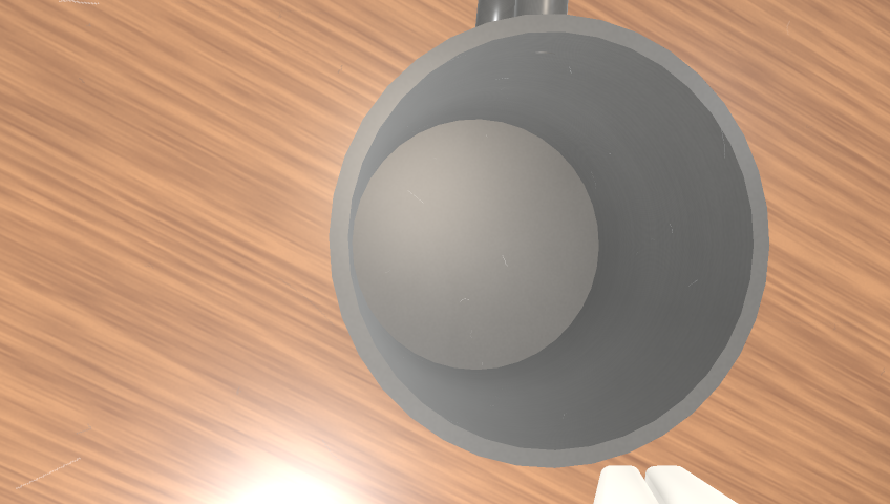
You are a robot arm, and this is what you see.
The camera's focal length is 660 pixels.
Approach-axis distance from fingertips to the mug at (549, 238), please. Tell me briefly.

Around 10.0 cm to go.

vertical gripper-frame offset to the mug at (549, 238)? Tell me briefly.

Offset is 1.8 cm up.

I need to center on the surface at (388, 329). Shift left or right? Tell me briefly.

I'm going with left.

If the hand keeps moving straight where it points, how far until the fingertips are level with the surface at (175, 371)? Tell me briefly.

8.4 cm forward.

